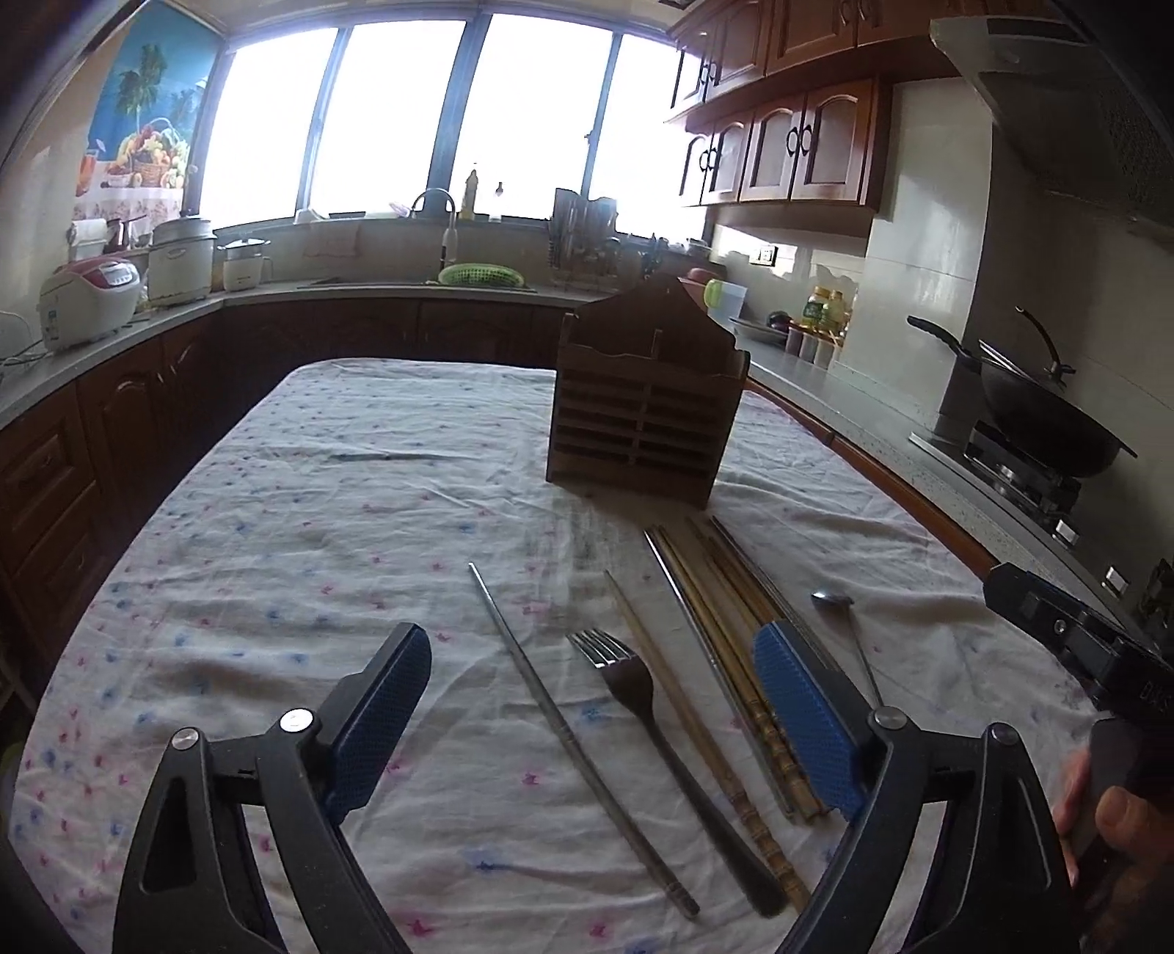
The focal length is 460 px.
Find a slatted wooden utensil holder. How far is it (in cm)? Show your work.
Location: (650, 382)
Opposite edges: (556, 370), (738, 401)
Apparent size = sqrt((738 - 556)**2 + (401 - 370)**2) = 185 px
Actual size ~ 15.5 cm
Distance from the camera = focal length * actual size / apparent size = 460 * 15.5 / 185 = 38.5 cm
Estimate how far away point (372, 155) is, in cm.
152.4
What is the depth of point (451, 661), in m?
0.222
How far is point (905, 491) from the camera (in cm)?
47.1
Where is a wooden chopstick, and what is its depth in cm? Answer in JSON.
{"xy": [715, 759], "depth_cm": 18.7}
